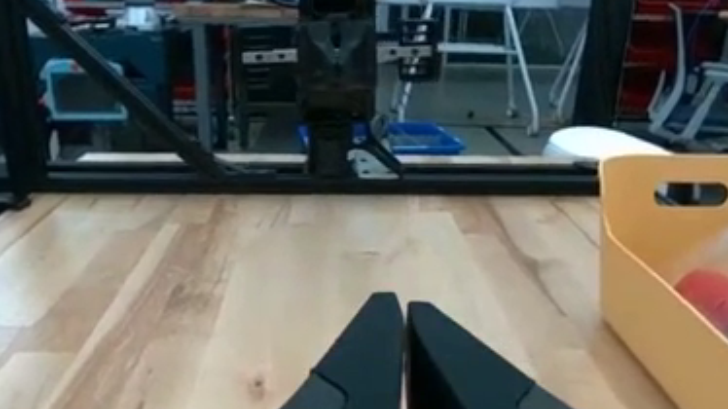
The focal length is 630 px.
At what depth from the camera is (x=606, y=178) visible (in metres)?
0.47

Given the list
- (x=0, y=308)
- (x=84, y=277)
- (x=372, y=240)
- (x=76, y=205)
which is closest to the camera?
(x=0, y=308)

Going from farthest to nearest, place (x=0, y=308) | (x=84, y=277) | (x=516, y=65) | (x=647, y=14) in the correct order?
(x=516, y=65)
(x=647, y=14)
(x=84, y=277)
(x=0, y=308)

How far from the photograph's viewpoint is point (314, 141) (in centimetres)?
73.8

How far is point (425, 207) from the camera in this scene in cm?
70.9

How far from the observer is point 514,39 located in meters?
4.82

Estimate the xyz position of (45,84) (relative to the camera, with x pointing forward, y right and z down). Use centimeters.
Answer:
(232.4, -119.5, -44.9)

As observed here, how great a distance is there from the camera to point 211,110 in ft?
8.47

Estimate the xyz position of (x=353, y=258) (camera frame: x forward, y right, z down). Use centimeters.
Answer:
(57.6, -1.0, 4.9)

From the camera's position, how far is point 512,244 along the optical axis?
0.61 metres

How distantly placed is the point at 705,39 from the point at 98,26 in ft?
10.61

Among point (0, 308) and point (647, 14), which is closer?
point (0, 308)

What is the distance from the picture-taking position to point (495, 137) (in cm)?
435.5

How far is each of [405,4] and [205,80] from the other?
2569 millimetres

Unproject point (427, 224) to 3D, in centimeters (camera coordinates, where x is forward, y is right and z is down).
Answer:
(65.8, 6.5, 2.1)

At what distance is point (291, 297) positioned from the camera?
505 millimetres

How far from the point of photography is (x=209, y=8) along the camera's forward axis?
231.0 centimetres

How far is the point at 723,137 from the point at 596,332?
10.912 feet

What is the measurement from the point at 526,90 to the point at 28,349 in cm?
478.4

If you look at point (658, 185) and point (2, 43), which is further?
point (2, 43)

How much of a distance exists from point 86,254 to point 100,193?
17.5 cm

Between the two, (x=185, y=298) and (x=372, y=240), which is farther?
(x=372, y=240)

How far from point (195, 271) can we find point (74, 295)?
9.8cm
